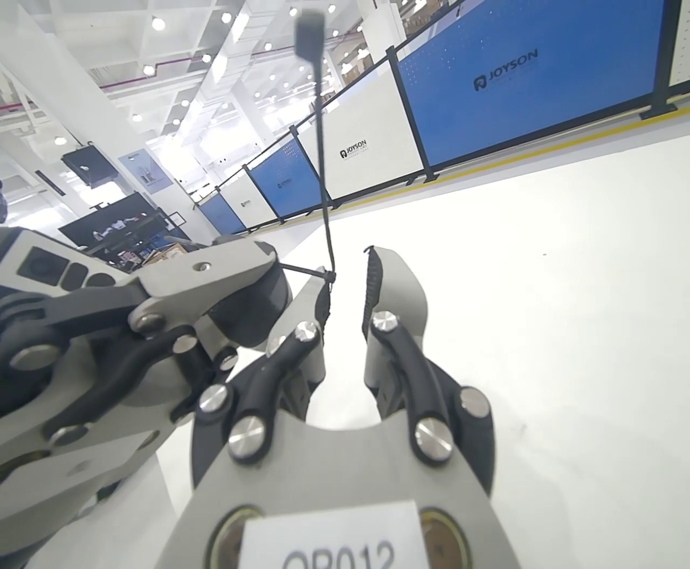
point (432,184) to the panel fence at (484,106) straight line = 2 feet
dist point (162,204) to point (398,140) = 16 feet
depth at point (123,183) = 14 feet
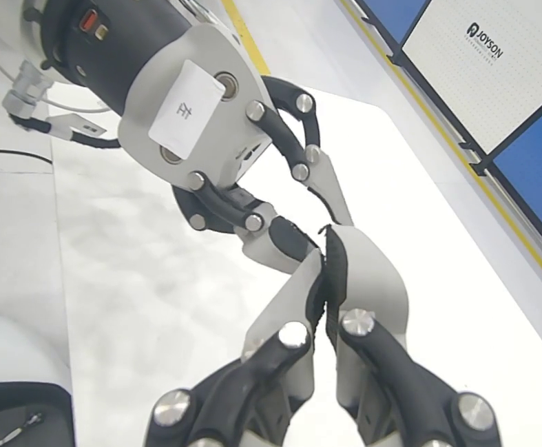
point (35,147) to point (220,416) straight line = 4 feet
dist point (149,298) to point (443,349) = 1 foot
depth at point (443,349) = 1 foot
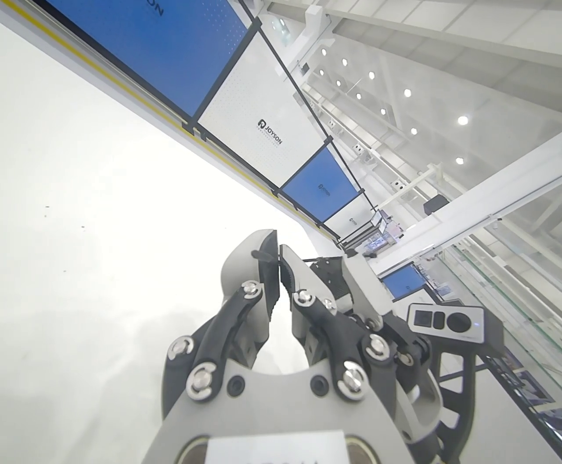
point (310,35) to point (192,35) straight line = 17 feet
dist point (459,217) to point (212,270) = 14 feet
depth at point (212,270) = 1 foot
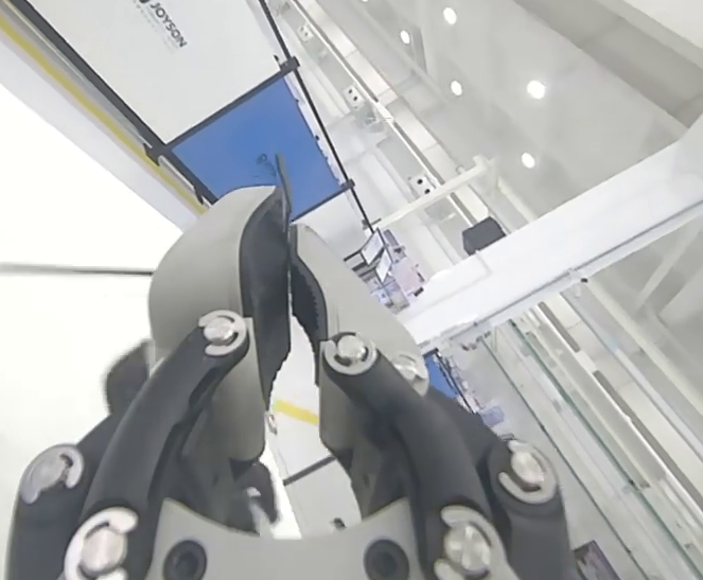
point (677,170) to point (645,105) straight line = 3 feet
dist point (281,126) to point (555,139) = 12 feet
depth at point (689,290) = 16 feet
